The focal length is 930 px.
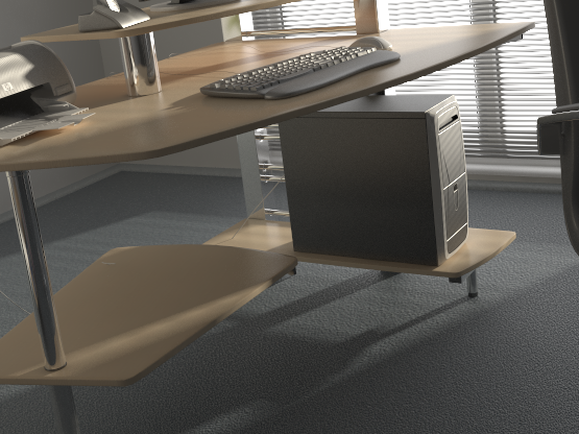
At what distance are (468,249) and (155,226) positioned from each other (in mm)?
1392

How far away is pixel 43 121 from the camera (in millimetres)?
1894

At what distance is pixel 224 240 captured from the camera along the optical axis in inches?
114

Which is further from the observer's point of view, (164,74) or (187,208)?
(187,208)

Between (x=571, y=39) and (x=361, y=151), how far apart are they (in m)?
0.98

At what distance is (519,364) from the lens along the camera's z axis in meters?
2.24

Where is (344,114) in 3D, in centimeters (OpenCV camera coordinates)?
(15, -28, 249)

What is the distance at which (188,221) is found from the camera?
141 inches

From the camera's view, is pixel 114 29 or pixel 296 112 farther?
pixel 114 29

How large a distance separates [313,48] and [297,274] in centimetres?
78

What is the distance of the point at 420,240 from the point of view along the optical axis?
250cm

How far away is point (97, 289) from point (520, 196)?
1.77 meters

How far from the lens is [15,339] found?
6.53 feet

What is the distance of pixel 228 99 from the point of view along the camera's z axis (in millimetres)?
1919

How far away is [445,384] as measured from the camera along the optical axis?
219cm

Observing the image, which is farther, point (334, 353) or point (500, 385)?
point (334, 353)

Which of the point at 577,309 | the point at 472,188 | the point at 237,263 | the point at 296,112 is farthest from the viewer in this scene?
the point at 472,188

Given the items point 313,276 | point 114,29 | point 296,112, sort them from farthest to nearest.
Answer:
point 313,276 → point 114,29 → point 296,112

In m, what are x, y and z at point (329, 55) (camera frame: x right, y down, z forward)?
(0.09, -0.38, 2.16)

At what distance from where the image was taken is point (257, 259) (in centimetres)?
230

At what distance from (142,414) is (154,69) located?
812 millimetres

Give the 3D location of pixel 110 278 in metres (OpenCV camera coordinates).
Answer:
(-0.45, 0.15, 2.28)

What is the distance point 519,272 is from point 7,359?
4.98ft
